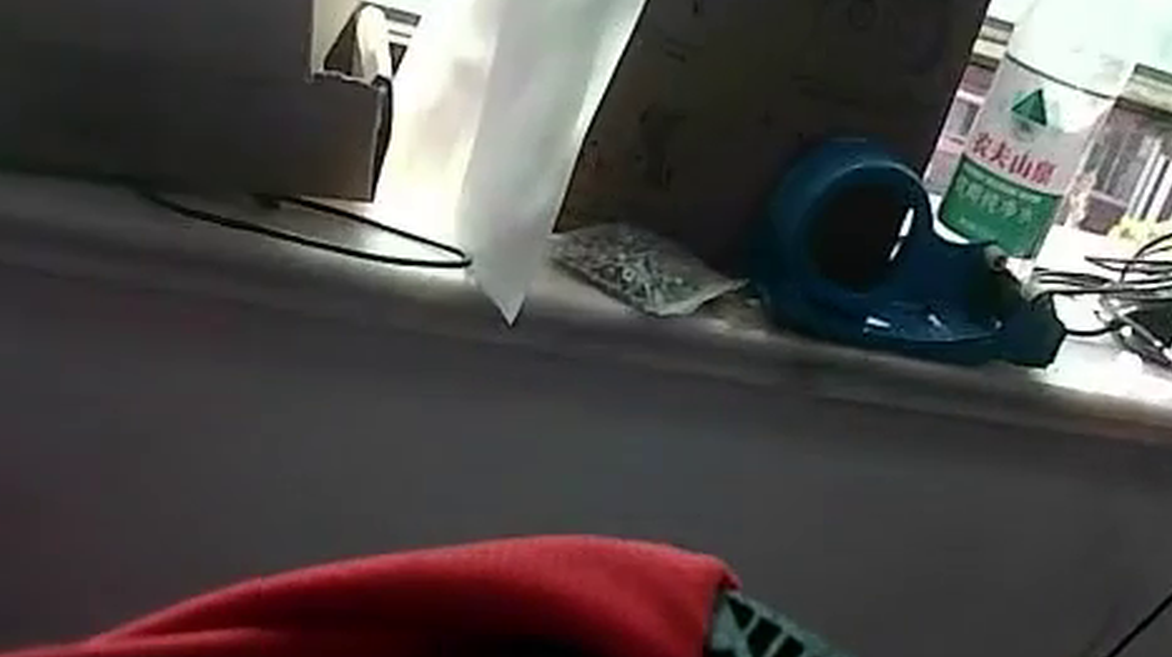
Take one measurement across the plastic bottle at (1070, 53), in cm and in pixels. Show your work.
True size ≈ 6.0 cm
Edge pixels: (1020, 25), (1125, 84)
Size in pixels = √((1125 − 1020)² + (84 − 25)²) = 120 px
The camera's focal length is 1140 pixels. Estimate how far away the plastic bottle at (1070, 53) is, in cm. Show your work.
Distance from the camera = focal length × true size ÷ size in pixels = 1140 × 6.0 ÷ 120 = 57.0 cm
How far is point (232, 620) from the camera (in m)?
0.126
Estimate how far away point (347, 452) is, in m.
0.510
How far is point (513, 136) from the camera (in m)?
0.460
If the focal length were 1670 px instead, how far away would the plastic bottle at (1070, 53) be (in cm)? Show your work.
Distance from the camera = focal length × true size ÷ size in pixels = 1670 × 6.0 ÷ 120 = 83.5 cm
